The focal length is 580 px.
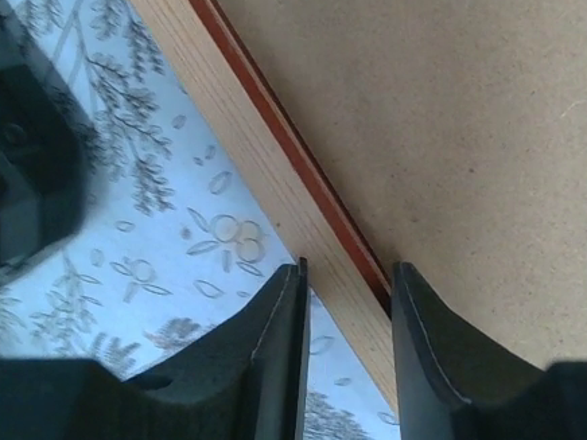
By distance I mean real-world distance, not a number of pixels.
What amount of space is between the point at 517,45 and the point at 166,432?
10.7cm

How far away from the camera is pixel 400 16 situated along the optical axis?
0.127 metres

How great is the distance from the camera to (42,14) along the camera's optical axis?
178 mm

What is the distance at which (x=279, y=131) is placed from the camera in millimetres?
142

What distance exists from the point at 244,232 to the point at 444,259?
0.203ft

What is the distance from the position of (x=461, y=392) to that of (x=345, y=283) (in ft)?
0.279

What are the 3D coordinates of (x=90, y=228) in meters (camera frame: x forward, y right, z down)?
(0.199, -0.066, 0.002)

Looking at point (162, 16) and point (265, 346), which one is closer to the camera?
point (265, 346)

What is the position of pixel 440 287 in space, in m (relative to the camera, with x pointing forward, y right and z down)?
(0.148, 0.038, 0.017)

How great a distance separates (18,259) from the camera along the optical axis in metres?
0.157

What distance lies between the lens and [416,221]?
0.471 feet

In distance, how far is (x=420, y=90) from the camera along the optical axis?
0.431 ft

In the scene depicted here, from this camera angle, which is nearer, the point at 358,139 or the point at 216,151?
the point at 358,139

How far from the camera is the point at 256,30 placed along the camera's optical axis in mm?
142

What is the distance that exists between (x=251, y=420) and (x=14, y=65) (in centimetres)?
14.2

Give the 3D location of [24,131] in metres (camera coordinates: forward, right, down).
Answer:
(0.162, -0.071, -0.024)

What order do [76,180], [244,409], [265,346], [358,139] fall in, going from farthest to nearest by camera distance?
[76,180] > [358,139] > [265,346] > [244,409]

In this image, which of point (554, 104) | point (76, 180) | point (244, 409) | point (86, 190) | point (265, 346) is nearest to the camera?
point (244, 409)

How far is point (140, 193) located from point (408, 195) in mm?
88

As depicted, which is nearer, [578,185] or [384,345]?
[578,185]

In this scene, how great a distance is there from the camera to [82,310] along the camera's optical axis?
21.4 cm

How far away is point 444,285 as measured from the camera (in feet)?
0.482

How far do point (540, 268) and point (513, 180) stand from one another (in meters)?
0.023
